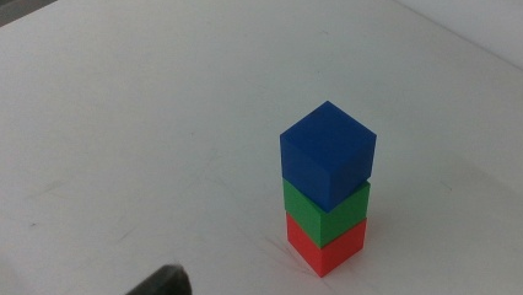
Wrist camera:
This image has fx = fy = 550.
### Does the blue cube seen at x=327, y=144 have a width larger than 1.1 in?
yes

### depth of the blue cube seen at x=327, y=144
about 15.2 in

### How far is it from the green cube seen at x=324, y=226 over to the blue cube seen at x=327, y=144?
about 3.1 in

